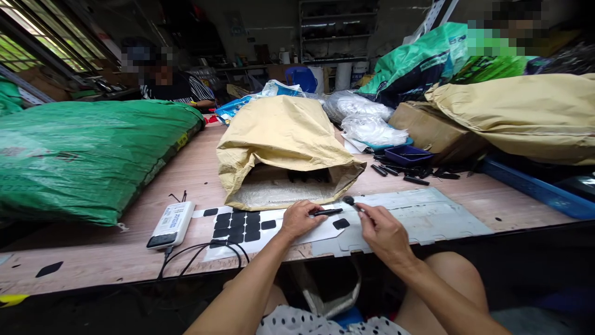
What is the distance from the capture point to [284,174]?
0.537m

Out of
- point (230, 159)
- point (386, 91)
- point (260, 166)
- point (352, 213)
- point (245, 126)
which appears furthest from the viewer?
point (386, 91)

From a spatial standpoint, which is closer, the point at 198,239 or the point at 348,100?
the point at 198,239

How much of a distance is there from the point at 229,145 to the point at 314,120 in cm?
29.9

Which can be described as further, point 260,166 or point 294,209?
point 260,166

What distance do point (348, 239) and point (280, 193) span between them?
0.245 m

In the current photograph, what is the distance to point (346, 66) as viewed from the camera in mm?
3143

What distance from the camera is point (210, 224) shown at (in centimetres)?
40.1

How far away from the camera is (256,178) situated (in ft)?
1.741

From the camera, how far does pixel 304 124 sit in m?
0.510

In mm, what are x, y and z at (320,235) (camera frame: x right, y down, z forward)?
(52, 224, 354)

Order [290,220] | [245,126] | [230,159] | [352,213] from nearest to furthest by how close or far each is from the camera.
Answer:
[290,220] < [352,213] < [230,159] < [245,126]

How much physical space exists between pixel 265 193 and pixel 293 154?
0.196 metres

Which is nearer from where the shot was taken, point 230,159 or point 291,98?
point 230,159

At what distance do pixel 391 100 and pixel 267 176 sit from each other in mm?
760

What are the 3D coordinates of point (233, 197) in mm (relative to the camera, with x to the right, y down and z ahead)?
(-207, 130, 456)

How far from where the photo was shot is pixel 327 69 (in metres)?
3.182

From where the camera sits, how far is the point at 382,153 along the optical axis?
608 millimetres

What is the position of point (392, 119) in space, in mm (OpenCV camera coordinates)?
(457, -306, 706)

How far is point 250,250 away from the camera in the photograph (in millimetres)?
335

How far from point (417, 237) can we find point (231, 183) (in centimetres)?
51.8

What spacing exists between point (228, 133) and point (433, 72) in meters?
0.867

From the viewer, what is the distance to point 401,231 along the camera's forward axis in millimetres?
263
